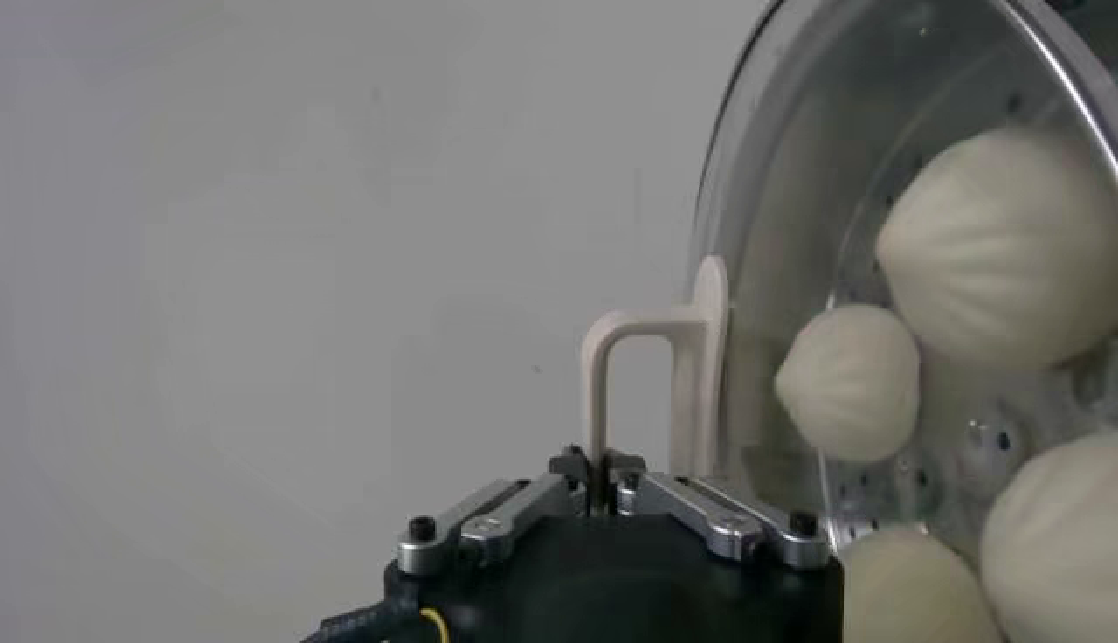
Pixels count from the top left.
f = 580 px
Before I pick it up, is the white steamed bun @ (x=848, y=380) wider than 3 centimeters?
Yes.
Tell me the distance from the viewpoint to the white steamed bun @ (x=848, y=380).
Looks like 24.7 centimeters.
